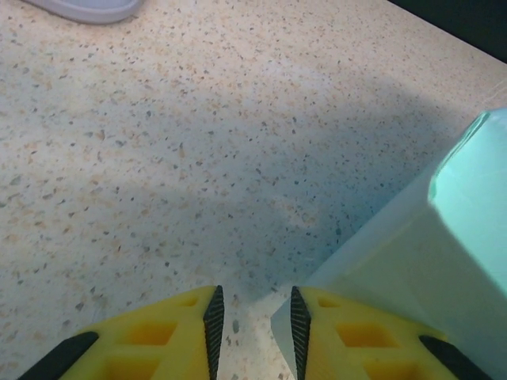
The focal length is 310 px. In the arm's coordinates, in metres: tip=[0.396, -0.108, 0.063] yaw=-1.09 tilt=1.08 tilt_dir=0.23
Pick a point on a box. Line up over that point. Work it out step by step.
Box: pixel (412, 252)
Going straight down, the gripper lands at: (208, 325)
Offset right in the picture ≈ 0.016 m
Offset up in the picture ≈ 0.004 m
Picture right, in the arm's axes = (cos(yaw), sin(yaw)) = (cos(-1.09), sin(-1.09)) = (0.462, -0.887)
Picture up, in the arm's axes = (-sin(yaw), cos(yaw)) = (0.887, 0.462)
Move = offset right * picture right + offset up * picture up = 0.016 * (0.462, -0.887) + 0.004 * (0.887, 0.462) = (0.011, -0.012) m
Target = tip + move = (0.396, -0.108) + (0.011, -0.012) = (0.407, -0.120) m
Distance to move = sqrt(0.011^2 + (-0.012)^2) = 0.016 m
Already lined up (within 0.02 m)? 0.016 < 0.02, so yes
